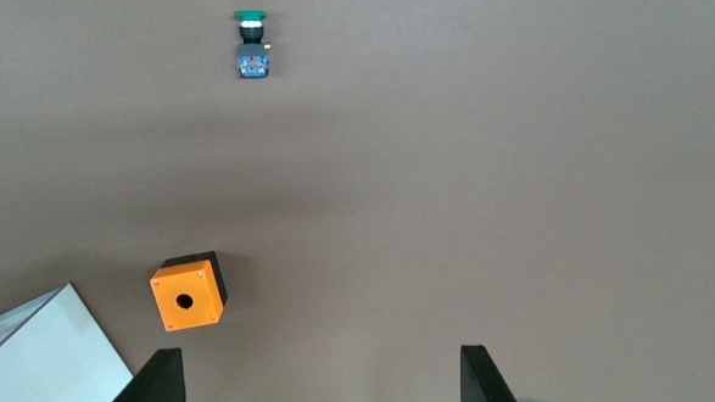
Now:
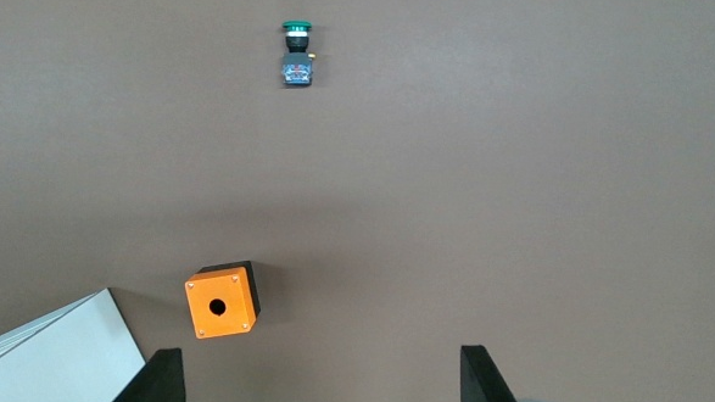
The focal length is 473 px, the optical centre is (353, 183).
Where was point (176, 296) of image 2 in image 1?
[140, 287]
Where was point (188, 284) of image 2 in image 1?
[153, 280]
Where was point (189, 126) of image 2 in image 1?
[141, 119]
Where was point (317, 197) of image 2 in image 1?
[279, 188]
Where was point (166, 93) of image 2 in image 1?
[114, 84]
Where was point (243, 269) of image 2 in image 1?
[207, 263]
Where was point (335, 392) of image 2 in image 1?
[303, 368]
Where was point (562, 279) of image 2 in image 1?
[516, 258]
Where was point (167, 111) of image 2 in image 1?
[117, 104]
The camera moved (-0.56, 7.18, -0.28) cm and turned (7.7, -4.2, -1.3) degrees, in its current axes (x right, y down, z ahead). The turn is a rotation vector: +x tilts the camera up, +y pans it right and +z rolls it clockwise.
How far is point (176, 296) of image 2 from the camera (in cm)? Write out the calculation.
Same point in image 1: (140, 287)
Lens distortion: small
With the camera's turn undone = (140, 287) rotated by (-7.7, 4.2, 1.3) degrees = (170, 347)
Parallax in y = 347 - 296 = 51 px
Pixels from centre = 347 - 183 = 164 px
Depth = (focal length · move down - pixels from centre · move ahead) / parallax = (473 · 7.18 - 164 · (-0.28)) / 51 = (3396.14 - (-45.92)) / 51 = 3442.06 / 51 = 67.5 cm
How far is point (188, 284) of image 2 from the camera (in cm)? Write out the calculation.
Same point in image 1: (153, 280)
Lens distortion: small
With the camera's turn undone = (153, 280) rotated by (-7.7, 4.2, 1.3) degrees = (183, 340)
Parallax in y = 340 - 284 = 56 px
Pixels from centre = 340 - 183 = 157 px
Depth = (focal length · move down - pixels from centre · move ahead) / parallax = (473 · 7.18 - 157 · (-0.28)) / 56 = (3396.14 - (-43.96)) / 56 = 3440.1 / 56 = 61.4 cm
